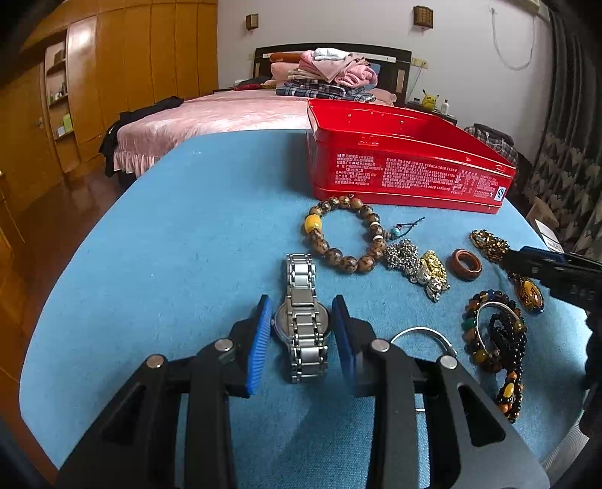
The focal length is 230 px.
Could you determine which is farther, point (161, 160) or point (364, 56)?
point (364, 56)

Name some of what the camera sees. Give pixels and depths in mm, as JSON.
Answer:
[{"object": "blue tablecloth", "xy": [188, 233], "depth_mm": 176}, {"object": "steel watch", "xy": [303, 322], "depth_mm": 104}]

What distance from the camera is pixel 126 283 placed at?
13.4cm

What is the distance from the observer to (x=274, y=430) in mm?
78

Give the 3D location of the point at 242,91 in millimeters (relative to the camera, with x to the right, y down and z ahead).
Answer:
(-585, -1522, 1831)

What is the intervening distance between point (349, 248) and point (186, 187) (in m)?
0.194

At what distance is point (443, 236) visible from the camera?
18.1 centimetres

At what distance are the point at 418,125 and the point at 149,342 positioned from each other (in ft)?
1.588

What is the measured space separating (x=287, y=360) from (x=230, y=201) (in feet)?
0.517

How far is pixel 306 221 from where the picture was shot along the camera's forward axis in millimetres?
175

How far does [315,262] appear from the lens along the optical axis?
15.6cm

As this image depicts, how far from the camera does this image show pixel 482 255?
6.45 inches

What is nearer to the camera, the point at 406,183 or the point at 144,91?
the point at 406,183

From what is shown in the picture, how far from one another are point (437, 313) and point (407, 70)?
2.476 m

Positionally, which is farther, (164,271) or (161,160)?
(161,160)

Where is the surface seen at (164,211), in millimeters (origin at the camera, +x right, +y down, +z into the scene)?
(-139, -36, 201)

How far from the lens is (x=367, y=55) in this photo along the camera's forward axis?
1680 millimetres

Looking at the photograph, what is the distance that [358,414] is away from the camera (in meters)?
0.084
